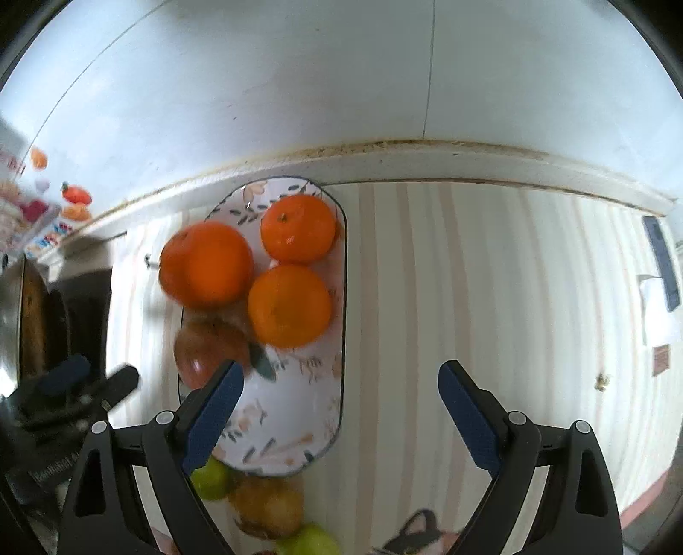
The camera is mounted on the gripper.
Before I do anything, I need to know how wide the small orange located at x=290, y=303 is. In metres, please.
The small orange located at x=290, y=303: about 0.060 metres.
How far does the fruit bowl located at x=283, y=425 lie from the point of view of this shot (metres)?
About 0.203 metres.
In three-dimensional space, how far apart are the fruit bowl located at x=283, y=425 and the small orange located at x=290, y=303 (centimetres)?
11.2 centimetres
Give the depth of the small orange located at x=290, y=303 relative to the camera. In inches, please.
Maybe 6.9 inches.
